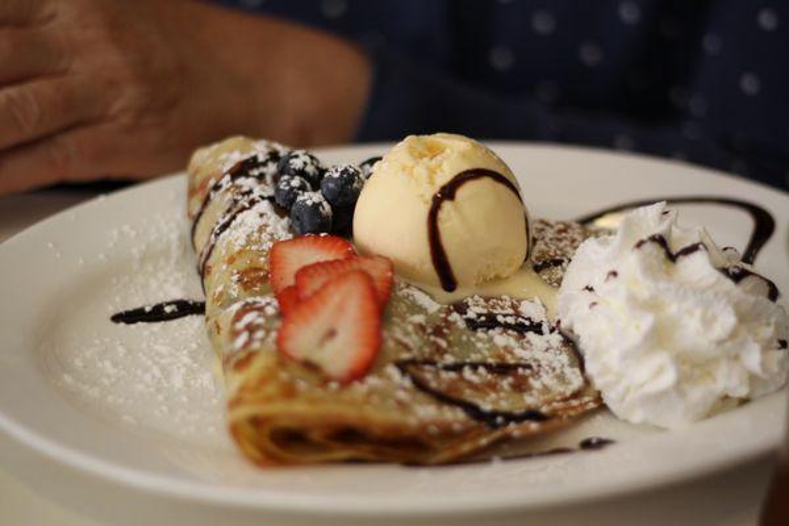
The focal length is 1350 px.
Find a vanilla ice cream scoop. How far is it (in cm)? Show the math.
Position in the image: (443, 212)
Endpoints: (364, 187), (529, 241)
Size in the image = √((529 - 364)² + (241 - 187)²) = 174 px
Real size ≈ 6.1 cm
Depth = focal length · real size / size in the image = 1350 · 6.1 / 174 = 47.3 cm
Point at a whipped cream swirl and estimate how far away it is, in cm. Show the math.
Position in the image: (671, 321)
Endpoints: (573, 258), (779, 387)
Size in the image = √((779 - 573)² + (387 - 258)²) = 243 px
Real size ≈ 7.7 cm
Depth = focal length · real size / size in the image = 1350 · 7.7 / 243 = 42.8 cm
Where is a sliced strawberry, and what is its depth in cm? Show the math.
Position in the image: (335, 328)
Endpoints: (304, 362), (372, 284)
Size in the image = √((372 - 304)² + (362 - 284)²) = 103 px
Real size ≈ 3.2 cm
Depth = focal length · real size / size in the image = 1350 · 3.2 / 103 = 41.9 cm
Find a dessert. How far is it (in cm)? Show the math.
Position in the image: (363, 325)
Endpoints: (193, 230), (564, 424)
Size in the image = √((564 - 193)² + (424 - 230)²) = 419 px
Real size ≈ 13.3 cm
Depth = focal length · real size / size in the image = 1350 · 13.3 / 419 = 42.9 cm
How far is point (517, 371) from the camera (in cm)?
43.7
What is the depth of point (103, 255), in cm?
54.6
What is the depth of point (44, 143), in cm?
62.8
